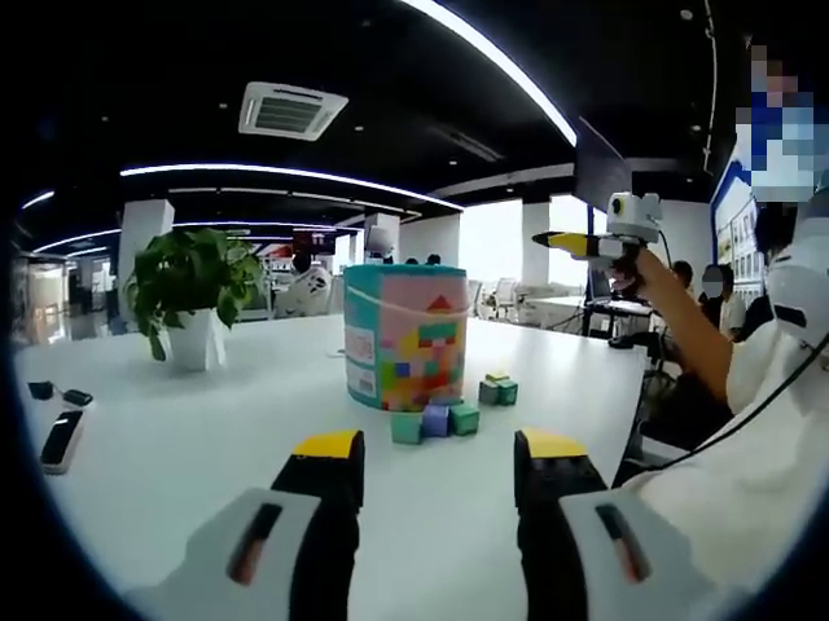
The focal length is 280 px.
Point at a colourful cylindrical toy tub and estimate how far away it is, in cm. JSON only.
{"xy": [404, 334], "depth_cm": 35.0}
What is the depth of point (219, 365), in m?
0.46
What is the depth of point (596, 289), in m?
1.04
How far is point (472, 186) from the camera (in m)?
4.84
